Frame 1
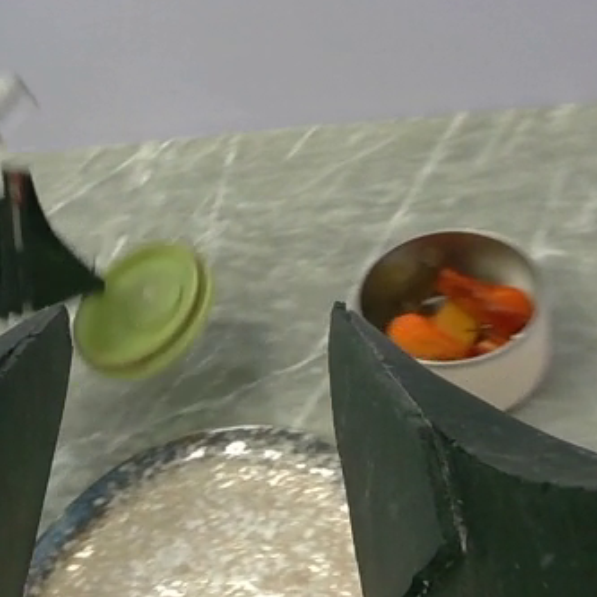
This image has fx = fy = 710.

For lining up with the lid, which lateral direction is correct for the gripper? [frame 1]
left
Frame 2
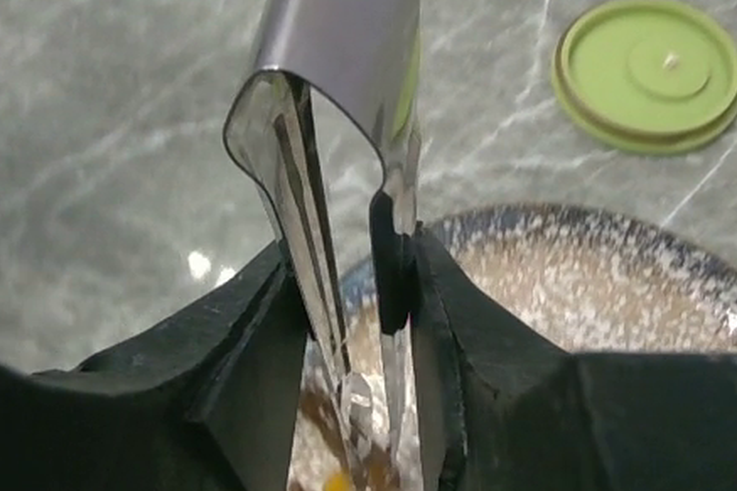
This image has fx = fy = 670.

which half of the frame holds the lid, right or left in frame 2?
right
